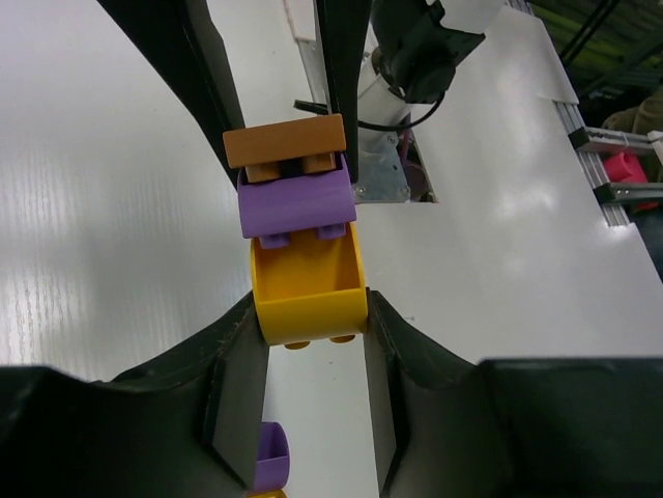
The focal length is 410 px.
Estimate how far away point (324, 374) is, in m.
0.33
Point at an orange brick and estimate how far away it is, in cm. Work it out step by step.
Location: (314, 135)
Edges: (226, 150), (343, 131)
Size in the image = √((343 - 226)² + (150 - 131)²) = 119 px
Actual size ≈ 3.2 cm
Distance = focal length · actual size / size in the image = 410 · 3.2 / 119 = 11.0 cm
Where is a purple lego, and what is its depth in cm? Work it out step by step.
Location: (309, 201)
Edges: (240, 213), (353, 196)
Size in the image = √((353 - 240)² + (213 - 196)²) = 114 px
Actual size ≈ 3.1 cm
Distance = focal length · actual size / size in the image = 410 · 3.1 / 114 = 11.1 cm
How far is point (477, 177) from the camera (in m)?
0.52
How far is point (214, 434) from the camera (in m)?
0.08
